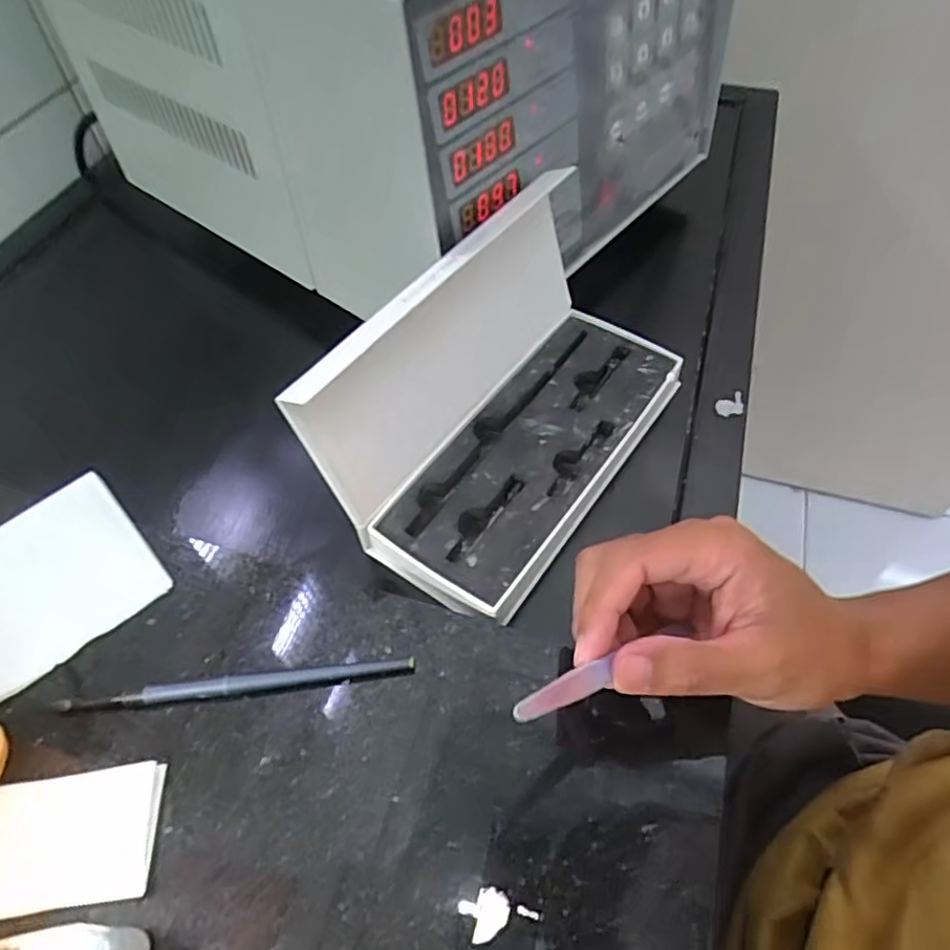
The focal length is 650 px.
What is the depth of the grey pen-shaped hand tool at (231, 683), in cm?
29.8
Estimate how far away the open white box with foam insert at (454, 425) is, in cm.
34.4
